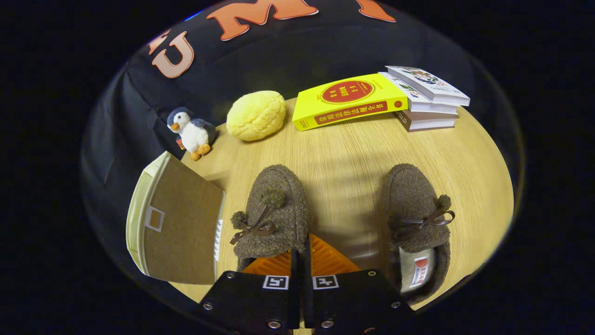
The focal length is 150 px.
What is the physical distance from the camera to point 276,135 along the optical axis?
15.34 inches

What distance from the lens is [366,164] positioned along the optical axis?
0.25 metres

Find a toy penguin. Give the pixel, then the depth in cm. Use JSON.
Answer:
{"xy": [191, 133], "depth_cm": 41.3}

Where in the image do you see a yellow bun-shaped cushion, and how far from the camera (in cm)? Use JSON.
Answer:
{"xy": [256, 114], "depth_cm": 32.2}

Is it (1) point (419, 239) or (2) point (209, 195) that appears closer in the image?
(1) point (419, 239)

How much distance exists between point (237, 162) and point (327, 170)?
24.6 centimetres

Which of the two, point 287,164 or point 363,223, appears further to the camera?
point 287,164

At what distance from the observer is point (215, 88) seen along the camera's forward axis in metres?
0.49

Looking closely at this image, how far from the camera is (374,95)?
0.864 ft

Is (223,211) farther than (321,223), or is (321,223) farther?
(223,211)

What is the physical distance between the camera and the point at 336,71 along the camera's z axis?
40.7cm

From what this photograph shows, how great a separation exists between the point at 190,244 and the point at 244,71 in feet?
2.09

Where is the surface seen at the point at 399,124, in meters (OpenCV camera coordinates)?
(0.219, -0.127, 0.278)

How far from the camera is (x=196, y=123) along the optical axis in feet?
1.33

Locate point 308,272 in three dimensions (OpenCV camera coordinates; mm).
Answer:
(4, 71, 77)

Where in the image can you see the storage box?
[174, 228]

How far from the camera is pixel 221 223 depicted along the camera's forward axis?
0.936ft

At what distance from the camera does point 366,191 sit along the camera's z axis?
227 millimetres

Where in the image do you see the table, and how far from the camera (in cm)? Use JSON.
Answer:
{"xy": [344, 158], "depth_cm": 27.8}

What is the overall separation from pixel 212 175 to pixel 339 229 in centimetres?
37.7

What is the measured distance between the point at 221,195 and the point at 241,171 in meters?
0.08
